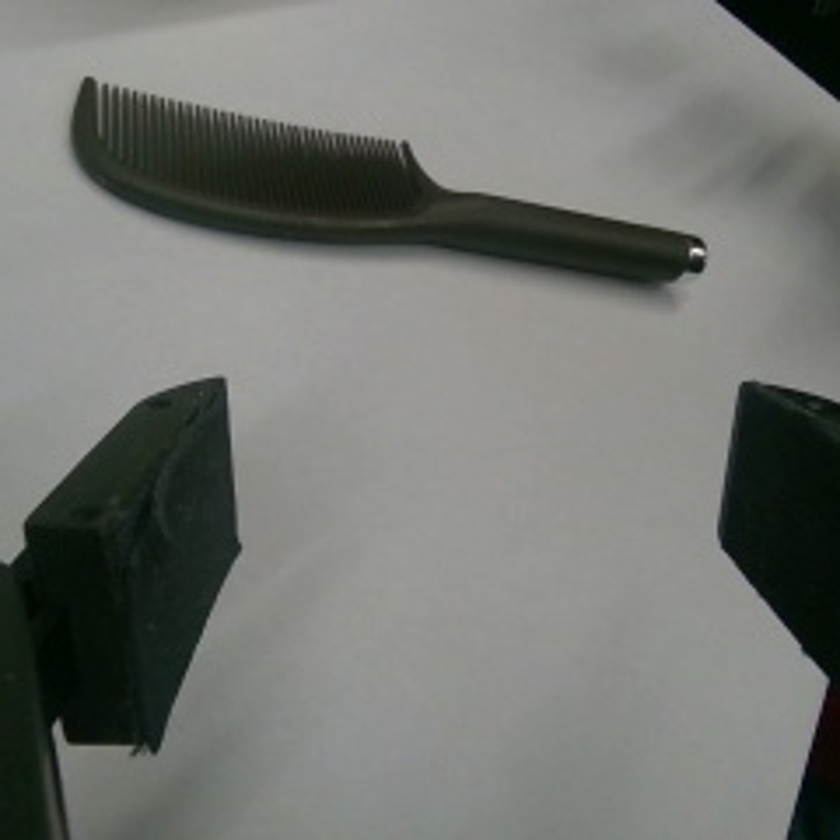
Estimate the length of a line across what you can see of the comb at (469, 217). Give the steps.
Physical size ≈ 21.8 cm
Endpoints: (71, 137), (705, 265)
Apparent size = √((705 − 71)² + (265 − 137)²) = 647 px
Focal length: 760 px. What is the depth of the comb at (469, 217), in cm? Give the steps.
Distance from the camera = focal length × physical size / apparent size = 760 × 21.8 / 647 = 25.6 cm
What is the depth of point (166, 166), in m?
0.213
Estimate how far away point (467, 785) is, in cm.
16.0
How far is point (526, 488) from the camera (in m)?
0.212
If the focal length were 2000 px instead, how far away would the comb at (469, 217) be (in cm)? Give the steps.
Distance from the camera = focal length × physical size / apparent size = 2000 × 21.8 / 647 = 67.4 cm
